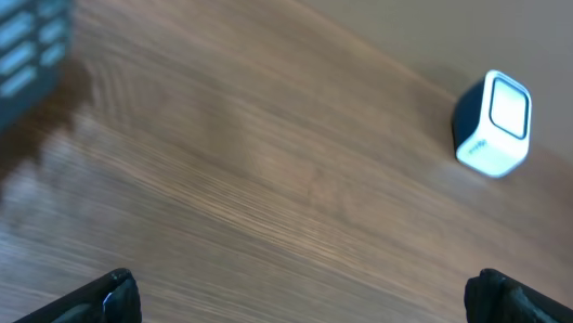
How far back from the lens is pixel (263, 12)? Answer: It's roughly 48.6 centimetres from the lens.
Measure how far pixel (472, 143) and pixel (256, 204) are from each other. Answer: Straight line: 31.8 centimetres.
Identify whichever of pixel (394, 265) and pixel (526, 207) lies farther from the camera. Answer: I'd go with pixel (526, 207).
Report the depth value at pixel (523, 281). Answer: It's roughly 41.1 centimetres from the lens.
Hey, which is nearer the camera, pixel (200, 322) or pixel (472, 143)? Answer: Pixel (200, 322) sits closer.
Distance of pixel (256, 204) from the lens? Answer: I'd estimate 32.3 centimetres.
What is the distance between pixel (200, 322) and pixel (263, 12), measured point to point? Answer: approx 39.6 centimetres
